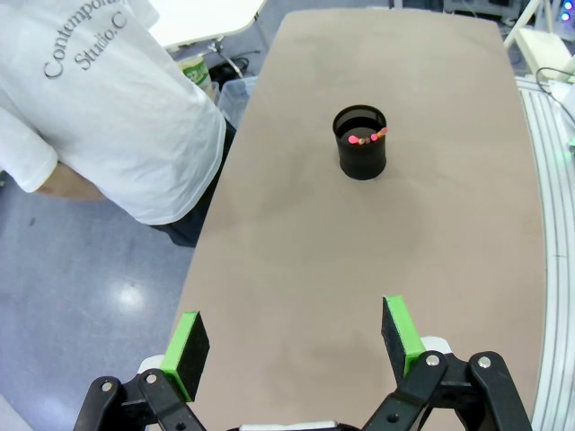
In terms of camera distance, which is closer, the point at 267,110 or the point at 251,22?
the point at 267,110

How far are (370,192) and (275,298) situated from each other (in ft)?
0.768

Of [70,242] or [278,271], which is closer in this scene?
[278,271]

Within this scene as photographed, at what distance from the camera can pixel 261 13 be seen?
98.53 inches

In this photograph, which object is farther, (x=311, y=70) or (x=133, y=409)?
(x=311, y=70)

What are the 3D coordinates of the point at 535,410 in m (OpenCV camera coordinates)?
(0.468, 0.359, 0.413)

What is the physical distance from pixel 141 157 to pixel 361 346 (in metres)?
0.540

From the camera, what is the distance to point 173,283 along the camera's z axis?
1634mm

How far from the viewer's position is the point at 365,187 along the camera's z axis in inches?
21.32

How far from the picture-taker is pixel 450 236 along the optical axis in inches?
18.58

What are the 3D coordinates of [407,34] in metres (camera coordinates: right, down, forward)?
(0.289, -0.462, 0.675)

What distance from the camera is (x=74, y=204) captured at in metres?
2.117

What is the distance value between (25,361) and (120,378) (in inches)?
42.15

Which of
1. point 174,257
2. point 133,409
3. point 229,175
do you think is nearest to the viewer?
point 133,409

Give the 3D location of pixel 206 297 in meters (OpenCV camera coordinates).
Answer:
(-0.141, 0.127, 0.528)

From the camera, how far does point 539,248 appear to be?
1.383 ft

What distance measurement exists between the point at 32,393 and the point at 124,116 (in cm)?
232.7

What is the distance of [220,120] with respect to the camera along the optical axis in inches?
31.65

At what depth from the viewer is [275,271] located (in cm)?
52.0

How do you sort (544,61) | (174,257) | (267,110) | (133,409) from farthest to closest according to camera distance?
(174,257) > (544,61) > (267,110) > (133,409)

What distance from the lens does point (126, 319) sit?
5.317 ft

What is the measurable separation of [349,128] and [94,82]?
0.458 m

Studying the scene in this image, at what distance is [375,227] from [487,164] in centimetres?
24.2
